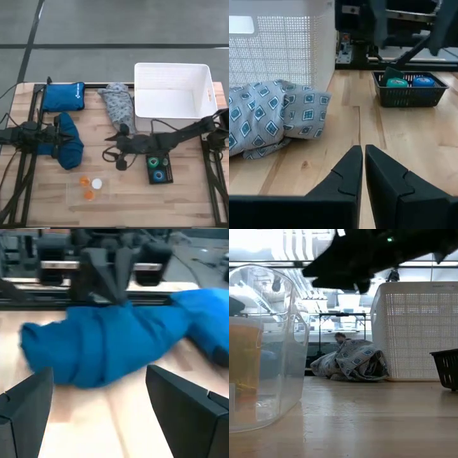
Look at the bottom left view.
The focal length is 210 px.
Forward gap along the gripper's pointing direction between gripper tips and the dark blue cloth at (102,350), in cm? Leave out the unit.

16.8

